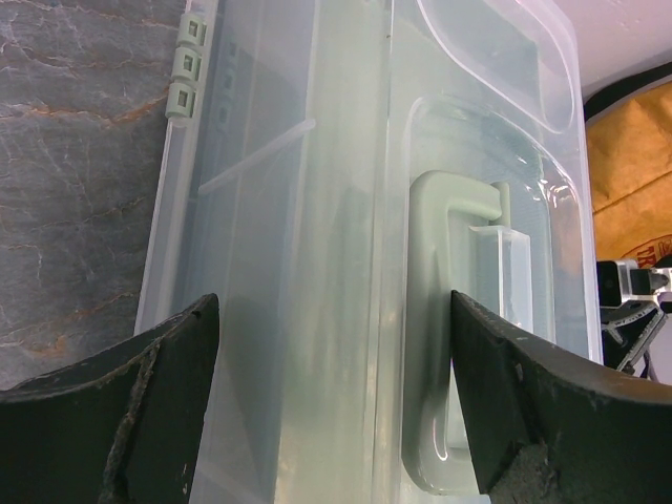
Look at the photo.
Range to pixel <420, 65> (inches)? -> 6.3 inches
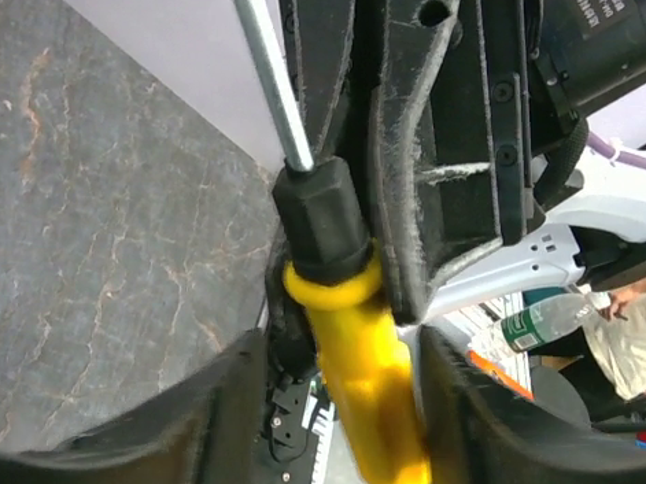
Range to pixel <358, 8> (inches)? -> 5.4 inches
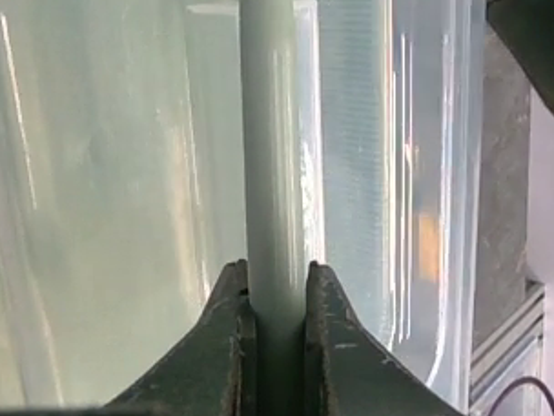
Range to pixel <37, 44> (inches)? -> 9.4 inches
